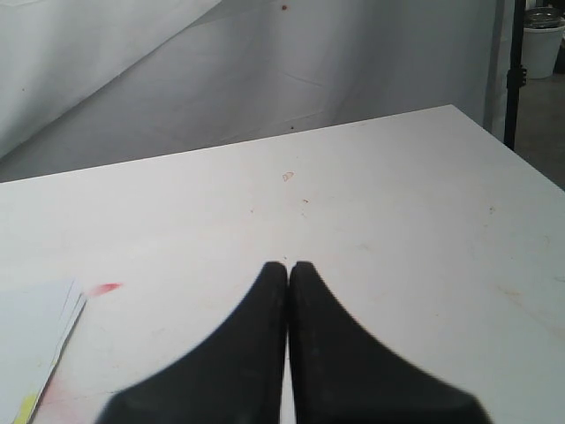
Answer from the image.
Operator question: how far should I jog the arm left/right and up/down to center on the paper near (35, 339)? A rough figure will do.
21 centimeters to the left / 17 centimeters down.
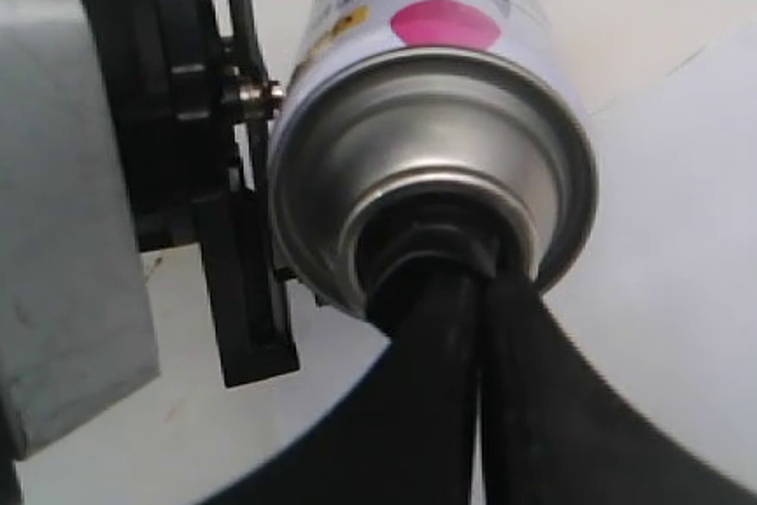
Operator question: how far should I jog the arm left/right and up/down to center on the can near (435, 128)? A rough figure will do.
1 centimeter to the left / 3 centimeters up.
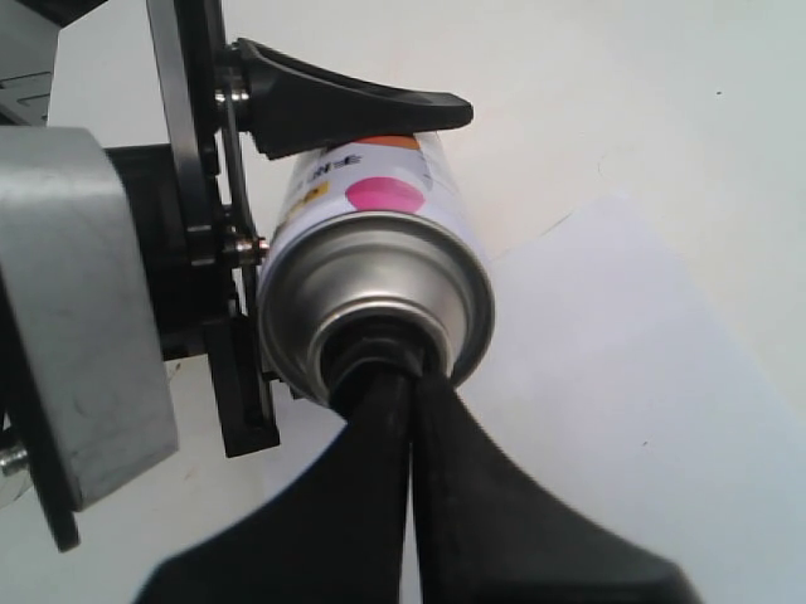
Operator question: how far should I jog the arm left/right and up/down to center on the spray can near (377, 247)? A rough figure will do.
1 centimeter to the left / 3 centimeters up.
